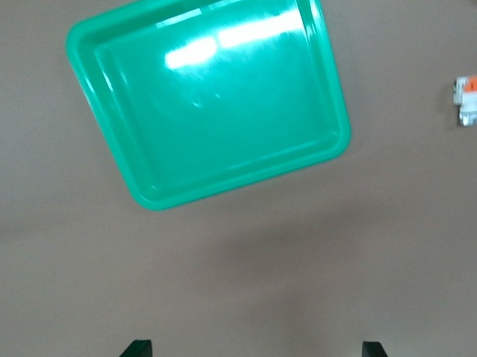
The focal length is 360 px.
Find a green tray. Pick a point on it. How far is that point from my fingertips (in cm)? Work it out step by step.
Where the fingertips would meet: at (258, 349), depth ≈ 16.4 cm
Green tray: at (211, 88), depth ≈ 49.8 cm
Forward = object depth - fingertip depth = 49.8 - 16.4 = 33.4 cm
Right of the fingertips ≈ -8.7 cm
Down from the fingertips ≈ -24.1 cm
Distance = √(forward² + right² + down²) = √(33.4² + (-8.7)² + (-24.1)²) = 42.1 cm
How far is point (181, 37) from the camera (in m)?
0.48
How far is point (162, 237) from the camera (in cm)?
57.1
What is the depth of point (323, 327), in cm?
63.1
